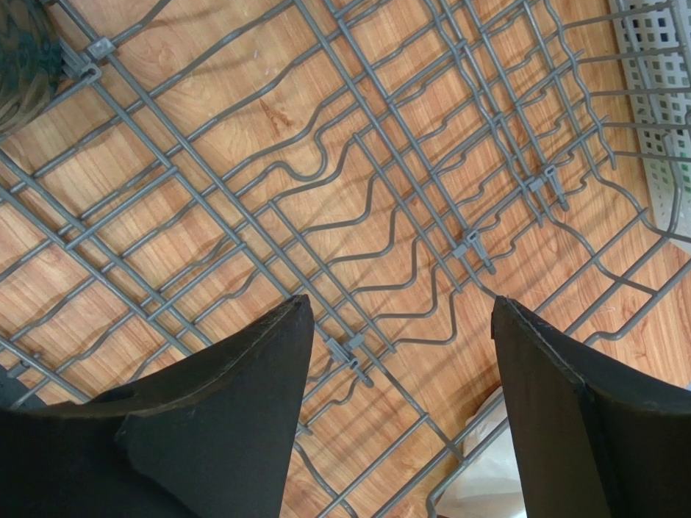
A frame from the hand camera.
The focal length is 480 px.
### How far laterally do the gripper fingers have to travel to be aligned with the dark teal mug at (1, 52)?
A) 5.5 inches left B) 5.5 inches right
A

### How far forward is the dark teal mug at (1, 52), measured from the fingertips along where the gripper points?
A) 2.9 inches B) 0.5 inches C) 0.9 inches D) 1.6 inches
A

